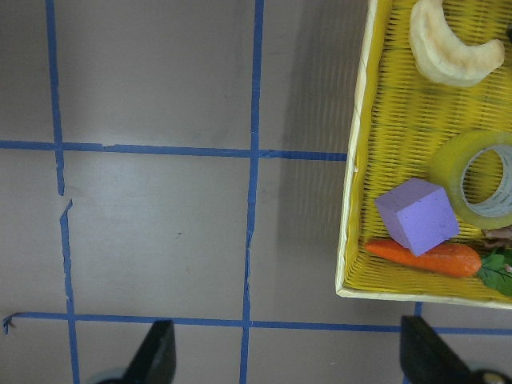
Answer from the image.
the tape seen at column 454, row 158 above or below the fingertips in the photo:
Above.
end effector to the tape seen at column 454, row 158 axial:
27.6 cm.
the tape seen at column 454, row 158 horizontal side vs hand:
Right.
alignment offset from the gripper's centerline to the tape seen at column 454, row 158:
Right by 21.1 cm and up by 7.0 cm.
